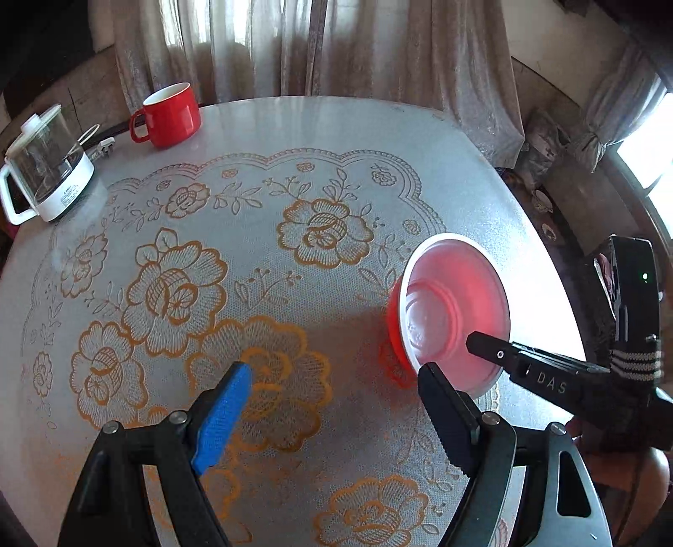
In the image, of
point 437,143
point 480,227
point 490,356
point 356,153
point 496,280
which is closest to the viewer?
point 490,356

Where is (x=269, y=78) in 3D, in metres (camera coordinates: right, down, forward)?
(-0.358, -1.197, 1.026)

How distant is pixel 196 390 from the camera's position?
0.564ft

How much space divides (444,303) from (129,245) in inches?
13.00

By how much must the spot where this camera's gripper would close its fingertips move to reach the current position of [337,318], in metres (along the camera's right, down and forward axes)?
(0.003, -0.015, 0.081)

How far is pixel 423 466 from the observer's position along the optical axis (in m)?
0.165

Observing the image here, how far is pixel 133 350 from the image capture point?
175 millimetres

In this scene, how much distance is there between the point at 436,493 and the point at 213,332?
230mm

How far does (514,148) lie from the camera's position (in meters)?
1.221

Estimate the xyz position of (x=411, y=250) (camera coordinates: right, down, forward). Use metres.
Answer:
(0.077, -0.043, 0.250)

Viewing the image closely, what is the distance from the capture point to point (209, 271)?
216 millimetres

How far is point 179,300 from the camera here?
0.201m

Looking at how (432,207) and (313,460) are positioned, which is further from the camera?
(432,207)

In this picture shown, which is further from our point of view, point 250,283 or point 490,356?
point 250,283

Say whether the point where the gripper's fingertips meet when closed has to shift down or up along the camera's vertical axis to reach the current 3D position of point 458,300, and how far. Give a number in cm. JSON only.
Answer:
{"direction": "up", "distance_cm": 2.9}

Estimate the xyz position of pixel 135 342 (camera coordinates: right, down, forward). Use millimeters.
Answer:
(-178, 44, 178)

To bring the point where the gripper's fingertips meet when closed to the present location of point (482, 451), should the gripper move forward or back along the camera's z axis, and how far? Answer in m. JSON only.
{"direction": "back", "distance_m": 0.072}

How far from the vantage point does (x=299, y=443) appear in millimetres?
166

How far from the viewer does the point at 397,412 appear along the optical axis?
183mm

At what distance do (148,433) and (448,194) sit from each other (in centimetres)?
36.7

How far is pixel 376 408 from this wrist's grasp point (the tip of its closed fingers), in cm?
8.2

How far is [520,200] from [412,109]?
1907 millimetres

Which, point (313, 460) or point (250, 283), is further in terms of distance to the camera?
point (250, 283)

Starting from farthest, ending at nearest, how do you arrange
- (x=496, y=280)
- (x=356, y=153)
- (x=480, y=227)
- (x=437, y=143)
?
1. (x=437, y=143)
2. (x=356, y=153)
3. (x=480, y=227)
4. (x=496, y=280)

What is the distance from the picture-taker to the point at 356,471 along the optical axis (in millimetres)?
161

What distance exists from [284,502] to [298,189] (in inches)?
11.73

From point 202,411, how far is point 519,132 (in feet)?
6.528
